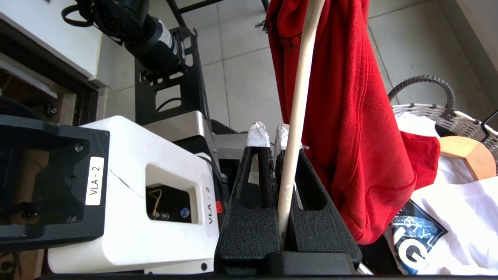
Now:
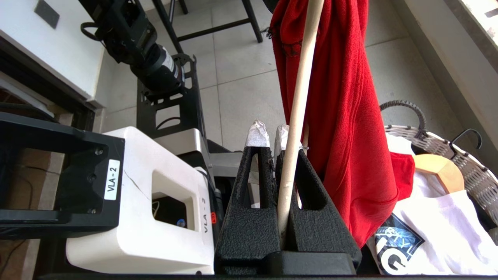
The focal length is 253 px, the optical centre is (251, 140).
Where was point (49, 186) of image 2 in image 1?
hidden
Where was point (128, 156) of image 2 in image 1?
[114, 151]
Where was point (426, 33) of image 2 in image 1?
out of view
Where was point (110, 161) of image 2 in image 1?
[92, 158]
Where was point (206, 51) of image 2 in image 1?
[210, 23]
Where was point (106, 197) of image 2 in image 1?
[87, 203]
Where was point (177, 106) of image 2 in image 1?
[178, 86]
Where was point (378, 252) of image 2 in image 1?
[395, 242]
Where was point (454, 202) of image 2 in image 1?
[484, 190]
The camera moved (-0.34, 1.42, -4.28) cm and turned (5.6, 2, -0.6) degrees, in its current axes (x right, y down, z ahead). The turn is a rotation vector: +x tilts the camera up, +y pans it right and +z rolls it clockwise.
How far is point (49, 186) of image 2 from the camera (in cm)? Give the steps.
Match in image 1: hidden, so can't triangulate
Depth: about 111.9 cm
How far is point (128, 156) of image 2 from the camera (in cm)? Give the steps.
Match in image 1: (114, 151)
Lens distortion: small
Without the rotation = (114, 151) rotated by (-5.6, -2, 0.6) degrees = (101, 175)
Parallax in x = 101 - 128 = -27 px
Pixels from centre = 101 - 251 = -150 px
Depth = (focal length * move right - pixels from centre * move ahead) / parallax = (253 * (-0.34) - (-150) * (-4.28)) / (-27) = (-86.02 - 642) / (-27) = -728.02 / (-27) = 27.0 cm
